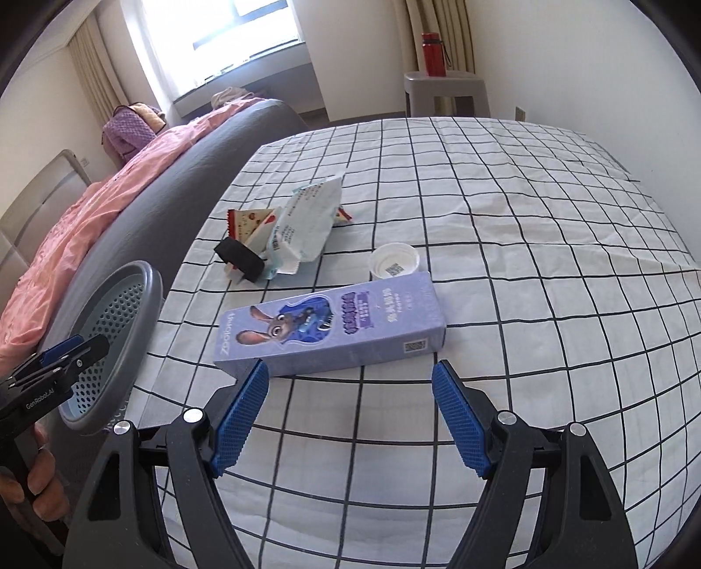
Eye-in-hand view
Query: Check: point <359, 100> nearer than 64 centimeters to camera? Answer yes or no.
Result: No.
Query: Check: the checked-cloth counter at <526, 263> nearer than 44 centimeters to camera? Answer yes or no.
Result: Yes.
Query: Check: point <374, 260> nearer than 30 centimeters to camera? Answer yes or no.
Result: Yes.
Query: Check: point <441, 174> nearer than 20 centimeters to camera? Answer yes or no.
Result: No.
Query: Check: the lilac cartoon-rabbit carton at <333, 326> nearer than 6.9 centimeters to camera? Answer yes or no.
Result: No.
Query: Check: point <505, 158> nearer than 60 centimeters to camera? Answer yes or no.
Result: Yes.
